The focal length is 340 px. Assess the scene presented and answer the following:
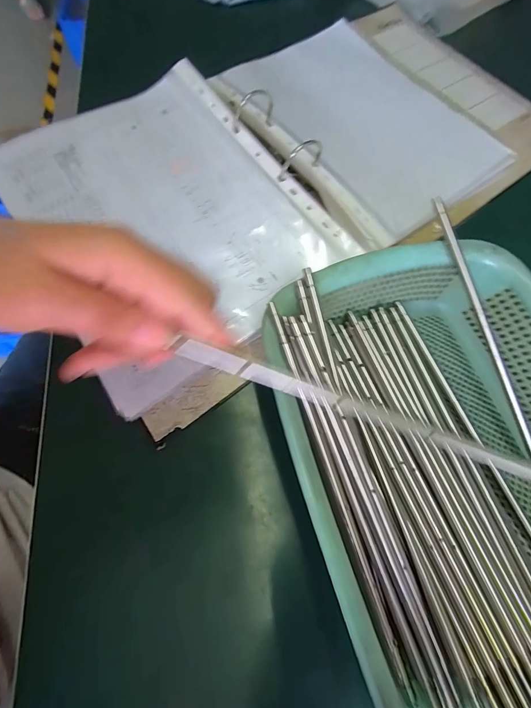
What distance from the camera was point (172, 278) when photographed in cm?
15.4

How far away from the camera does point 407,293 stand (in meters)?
0.301

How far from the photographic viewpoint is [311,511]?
208mm

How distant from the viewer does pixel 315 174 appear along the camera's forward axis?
32.8 cm

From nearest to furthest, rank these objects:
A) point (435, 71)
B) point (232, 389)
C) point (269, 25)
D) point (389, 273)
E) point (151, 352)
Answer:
point (151, 352), point (389, 273), point (232, 389), point (435, 71), point (269, 25)

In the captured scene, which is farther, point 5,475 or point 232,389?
point 5,475

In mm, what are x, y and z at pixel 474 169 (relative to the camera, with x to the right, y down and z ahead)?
(240, -215, 359)

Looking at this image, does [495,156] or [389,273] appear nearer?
[389,273]

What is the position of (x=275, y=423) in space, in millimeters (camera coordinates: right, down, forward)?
(7, 50, 281)

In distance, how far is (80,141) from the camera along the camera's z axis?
0.292 m

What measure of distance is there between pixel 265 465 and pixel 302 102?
410 mm

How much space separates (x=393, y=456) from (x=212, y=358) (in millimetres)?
166

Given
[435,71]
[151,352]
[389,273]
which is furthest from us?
[435,71]

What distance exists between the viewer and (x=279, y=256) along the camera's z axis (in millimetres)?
295

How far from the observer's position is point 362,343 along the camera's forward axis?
11.48 inches

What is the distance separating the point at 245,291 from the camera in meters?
0.285

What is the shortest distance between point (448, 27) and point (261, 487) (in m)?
0.650

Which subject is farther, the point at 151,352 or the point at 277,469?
the point at 277,469

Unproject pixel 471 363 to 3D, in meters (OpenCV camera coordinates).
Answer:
(0.186, 0.004, 0.314)

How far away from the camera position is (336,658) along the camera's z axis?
26.7cm

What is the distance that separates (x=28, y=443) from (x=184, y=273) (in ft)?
0.947

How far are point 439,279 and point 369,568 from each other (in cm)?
22.0

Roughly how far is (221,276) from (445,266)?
0.613 ft
